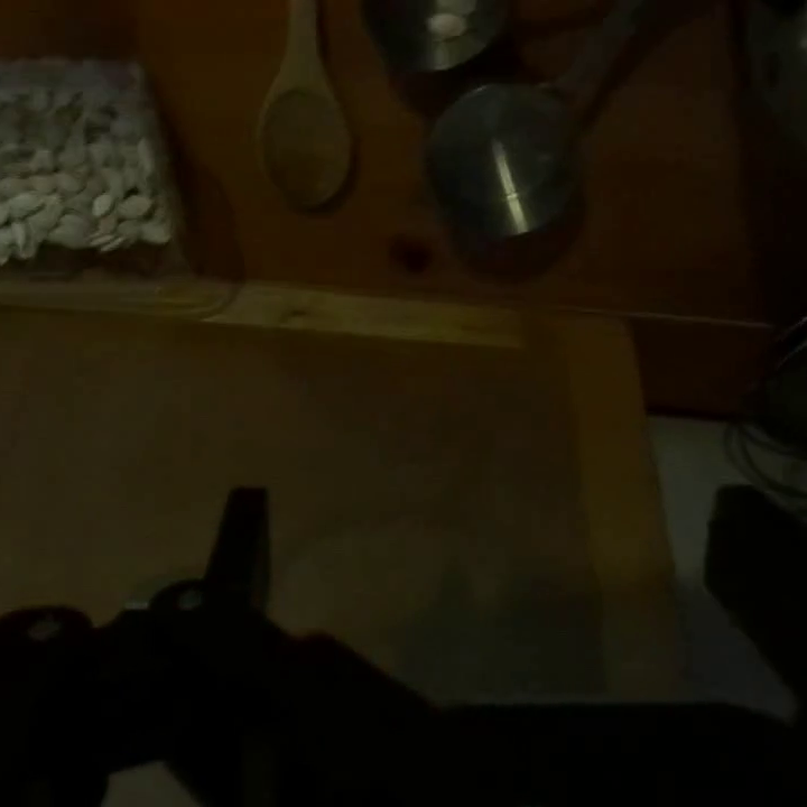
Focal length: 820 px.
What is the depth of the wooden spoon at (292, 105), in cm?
47.5
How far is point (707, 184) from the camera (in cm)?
47.2
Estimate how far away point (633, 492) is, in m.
0.425
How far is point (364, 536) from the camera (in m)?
0.414
